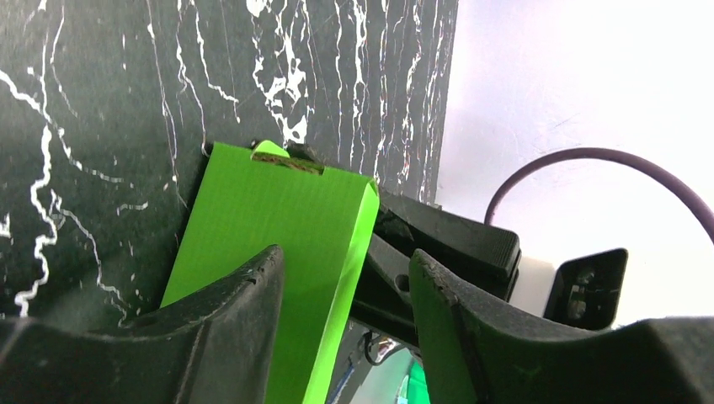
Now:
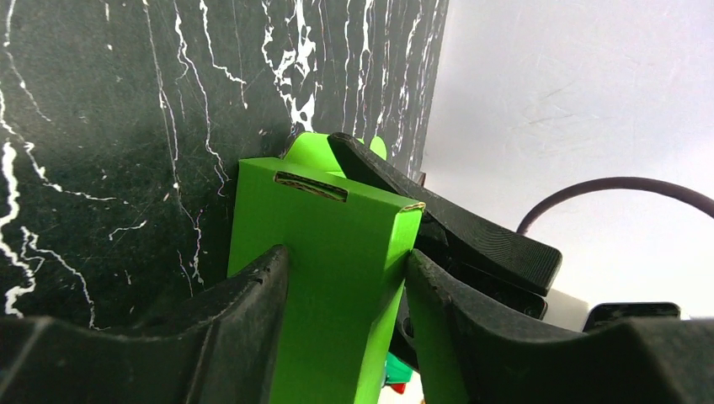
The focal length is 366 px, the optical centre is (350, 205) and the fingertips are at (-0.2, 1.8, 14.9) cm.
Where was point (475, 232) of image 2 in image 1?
[436, 225]
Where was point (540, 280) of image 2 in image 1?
[501, 262]
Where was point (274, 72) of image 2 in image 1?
[265, 95]
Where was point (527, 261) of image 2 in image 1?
[486, 246]
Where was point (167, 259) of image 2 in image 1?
[164, 239]
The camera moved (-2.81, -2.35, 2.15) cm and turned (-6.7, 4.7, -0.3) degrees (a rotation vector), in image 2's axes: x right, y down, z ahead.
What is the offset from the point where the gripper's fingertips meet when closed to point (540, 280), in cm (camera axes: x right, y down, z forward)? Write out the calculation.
Same point in image 1: (501, 262)
Lens distortion: small
With the camera's turn undone = (501, 262) rotated by (6.7, -4.7, 0.3) degrees = (465, 218)
Parallax in x = 465 − 540 = -75 px
Pixels from centre = 465 − 350 = 115 px
Depth = (focal length × move right − pixels from centre × move ahead) ÷ parallax = (366 × (-2.81) − 115 × 2.15) ÷ (-75) = (-1028.46 − 247.25) ÷ (-75) = -1275.71 ÷ (-75) = 17.0 cm
Right of the camera ≈ 8.9 cm
Down from the camera ≈ 3.6 cm
From the fingertips = (right, down, depth) − fingertips = (8.9, 3.6, 17.0) − (-0.2, 1.8, 14.9) = (9.1, 1.8, 2.1) cm
Between the fingers? no
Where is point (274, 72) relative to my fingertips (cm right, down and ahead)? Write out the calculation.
Same point in image 1: (265, 95)
Lens distortion: small
With the camera's turn undone = (265, 95) rotated by (6.7, -4.7, 0.3) degrees = (229, 43)
Parallax in x = 229 − 274 = -45 px
Pixels from centre = 229 − 350 = -121 px
Depth = (focal length × move right − pixels from centre × move ahead) ÷ parallax = (366 × (-2.81) − (-121) × 2.15) ÷ (-45) = (-1028.46 − (-260.15)) ÷ (-45) = -768.31 ÷ (-45) = 17.1 cm
Right of the camera = (x − centre x) × depth ÷ focal length = (274 − 350) × 17.1 ÷ 366 = -3.6 cm
Down from the camera = (y − centre y) × depth ÷ focal length = (72 − 205) × 17.1 ÷ 366 = -6.2 cm
From the fingertips = (right, down, depth) − fingertips = (-3.6, -6.2, 17.1) − (-0.2, 1.8, 14.9) = (-3.4, -8.0, 2.2) cm
Between the fingers? no
